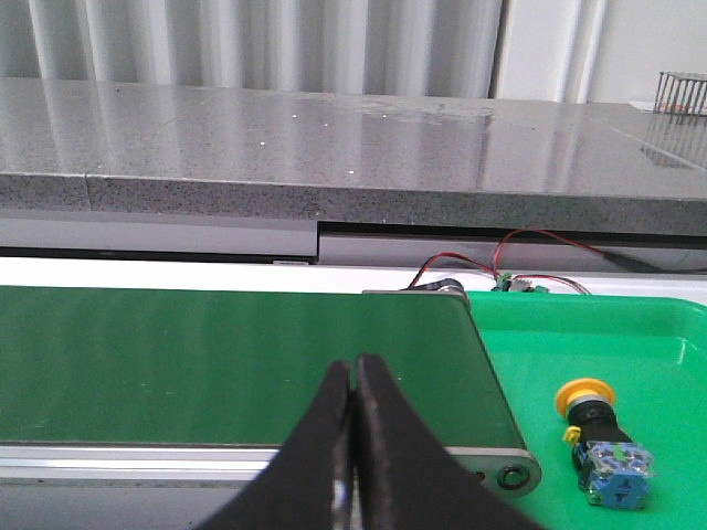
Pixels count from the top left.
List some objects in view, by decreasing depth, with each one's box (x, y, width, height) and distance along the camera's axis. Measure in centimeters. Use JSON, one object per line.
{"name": "green tray", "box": [469, 293, 238, 237], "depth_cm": 45.8}
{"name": "dark green board", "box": [0, 287, 524, 160], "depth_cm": 31.0}

